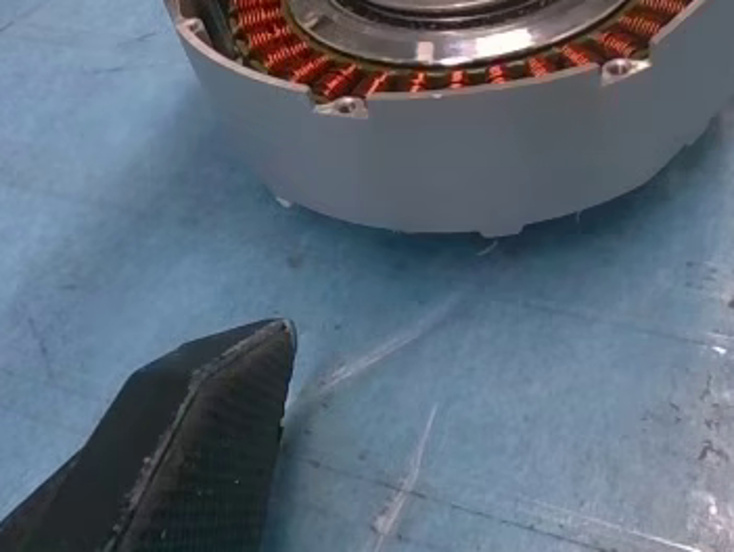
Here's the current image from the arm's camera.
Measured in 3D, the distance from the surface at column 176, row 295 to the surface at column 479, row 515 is 6.2 cm.
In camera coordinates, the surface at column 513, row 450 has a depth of 10.5 cm.
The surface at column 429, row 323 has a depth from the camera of 12.0 cm.
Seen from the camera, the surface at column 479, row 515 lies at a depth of 10.1 cm.
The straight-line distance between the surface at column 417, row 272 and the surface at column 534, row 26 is 4.0 cm.
